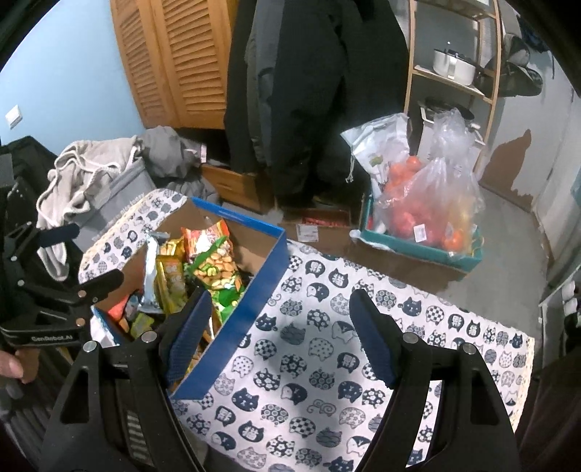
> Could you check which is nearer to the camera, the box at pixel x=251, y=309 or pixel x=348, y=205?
I'd say the box at pixel x=251, y=309.
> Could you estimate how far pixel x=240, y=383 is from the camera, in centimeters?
That's 29.3 cm.
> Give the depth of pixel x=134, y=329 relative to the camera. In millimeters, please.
That's 284 mm.
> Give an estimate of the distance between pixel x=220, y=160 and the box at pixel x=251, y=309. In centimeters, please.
Somewhere around 88.4 cm.
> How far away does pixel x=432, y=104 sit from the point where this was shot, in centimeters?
It's 54.4 cm away.
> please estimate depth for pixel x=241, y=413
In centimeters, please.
Somewhere near 26.0 cm.
